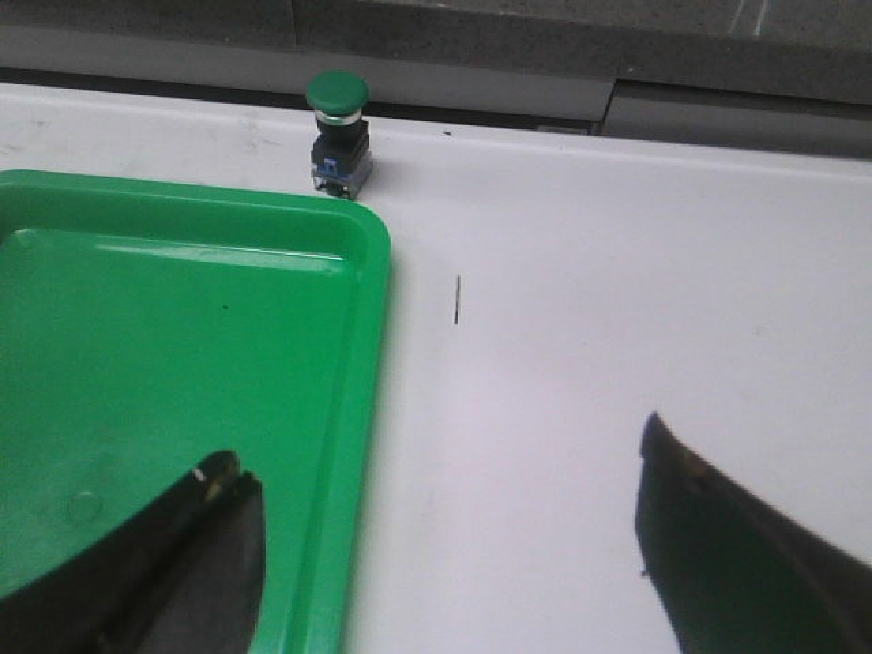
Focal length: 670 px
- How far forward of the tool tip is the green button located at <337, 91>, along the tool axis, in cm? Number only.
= 32.6
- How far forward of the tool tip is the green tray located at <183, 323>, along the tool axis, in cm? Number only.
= 26.0
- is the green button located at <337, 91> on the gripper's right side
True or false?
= False
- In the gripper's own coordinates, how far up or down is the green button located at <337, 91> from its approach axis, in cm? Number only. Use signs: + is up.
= 5.2
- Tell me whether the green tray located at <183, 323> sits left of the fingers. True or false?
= True
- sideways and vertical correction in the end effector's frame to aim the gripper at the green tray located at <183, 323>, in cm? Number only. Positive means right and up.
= -14.7, -7.1
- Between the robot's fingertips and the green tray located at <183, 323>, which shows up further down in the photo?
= The robot's fingertips
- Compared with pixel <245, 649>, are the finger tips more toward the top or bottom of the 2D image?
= Top
